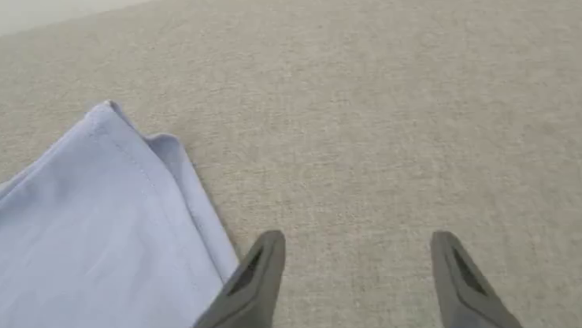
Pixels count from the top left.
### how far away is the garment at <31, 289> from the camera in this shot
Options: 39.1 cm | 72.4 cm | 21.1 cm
21.1 cm

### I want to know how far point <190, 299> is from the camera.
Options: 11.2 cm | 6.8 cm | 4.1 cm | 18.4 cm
18.4 cm

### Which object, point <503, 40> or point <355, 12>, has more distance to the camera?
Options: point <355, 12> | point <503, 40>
point <355, 12>

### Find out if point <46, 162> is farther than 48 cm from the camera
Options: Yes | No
No

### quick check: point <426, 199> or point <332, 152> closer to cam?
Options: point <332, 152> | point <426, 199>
point <426, 199>

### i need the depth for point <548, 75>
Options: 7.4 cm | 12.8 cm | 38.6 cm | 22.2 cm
22.2 cm

